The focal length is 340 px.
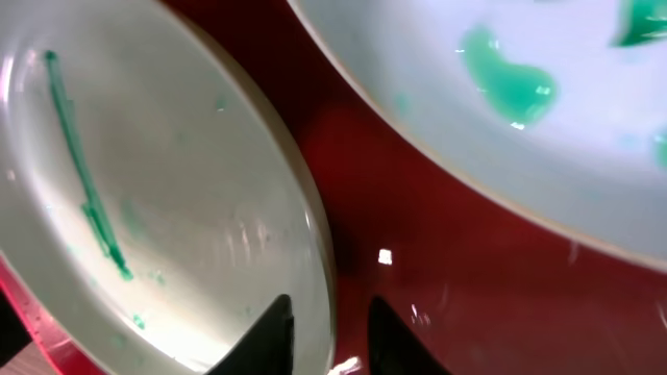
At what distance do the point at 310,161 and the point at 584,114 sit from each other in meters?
0.066

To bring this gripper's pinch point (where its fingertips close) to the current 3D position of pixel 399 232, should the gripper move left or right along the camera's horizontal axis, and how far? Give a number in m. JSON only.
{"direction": "right", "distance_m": 0.020}

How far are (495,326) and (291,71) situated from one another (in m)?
0.092

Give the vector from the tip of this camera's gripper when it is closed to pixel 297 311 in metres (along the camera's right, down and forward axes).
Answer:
(-0.011, 0.008, 0.020)

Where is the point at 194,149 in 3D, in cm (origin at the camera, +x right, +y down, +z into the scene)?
(-4.4, -1.2, 10.9)

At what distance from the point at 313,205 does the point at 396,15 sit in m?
0.054

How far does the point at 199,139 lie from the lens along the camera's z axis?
10.7cm

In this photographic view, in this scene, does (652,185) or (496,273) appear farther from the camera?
(496,273)

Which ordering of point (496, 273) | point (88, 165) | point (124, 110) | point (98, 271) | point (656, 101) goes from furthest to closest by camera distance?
point (98, 271)
point (88, 165)
point (124, 110)
point (496, 273)
point (656, 101)

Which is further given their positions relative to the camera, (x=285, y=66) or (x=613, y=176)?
(x=285, y=66)

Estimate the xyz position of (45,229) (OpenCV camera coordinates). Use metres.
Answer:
(-0.142, 0.022, 0.167)

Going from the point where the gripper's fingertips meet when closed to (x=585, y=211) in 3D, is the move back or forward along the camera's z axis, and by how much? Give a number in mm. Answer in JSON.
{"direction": "back", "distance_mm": 21}

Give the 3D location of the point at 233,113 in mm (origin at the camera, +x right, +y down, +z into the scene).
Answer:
(-28, -21, 98)

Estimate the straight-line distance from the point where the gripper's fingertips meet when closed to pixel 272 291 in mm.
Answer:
30

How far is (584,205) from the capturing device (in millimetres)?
73

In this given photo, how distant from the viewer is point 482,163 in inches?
3.03

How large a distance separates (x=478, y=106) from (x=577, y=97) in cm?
1.8

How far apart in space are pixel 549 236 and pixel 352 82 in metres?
0.061

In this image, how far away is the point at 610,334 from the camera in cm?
8.4

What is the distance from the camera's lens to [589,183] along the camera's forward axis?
0.071 meters

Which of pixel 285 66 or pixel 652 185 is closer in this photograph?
pixel 652 185

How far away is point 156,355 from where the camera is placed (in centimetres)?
16.0

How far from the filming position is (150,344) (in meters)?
0.162

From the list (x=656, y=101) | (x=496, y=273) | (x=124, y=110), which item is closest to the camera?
(x=656, y=101)

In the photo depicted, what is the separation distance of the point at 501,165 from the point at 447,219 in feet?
0.067

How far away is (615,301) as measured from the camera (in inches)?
3.17

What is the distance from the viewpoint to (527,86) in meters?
0.069
